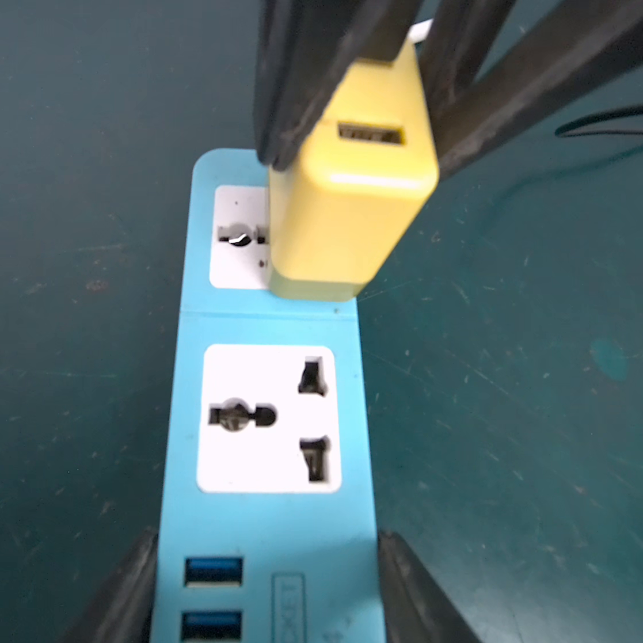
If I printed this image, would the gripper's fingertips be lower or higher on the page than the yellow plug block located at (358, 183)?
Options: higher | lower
lower
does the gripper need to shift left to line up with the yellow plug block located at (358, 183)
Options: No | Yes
No
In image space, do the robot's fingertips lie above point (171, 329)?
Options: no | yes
no
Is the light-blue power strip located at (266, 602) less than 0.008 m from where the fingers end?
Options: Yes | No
No
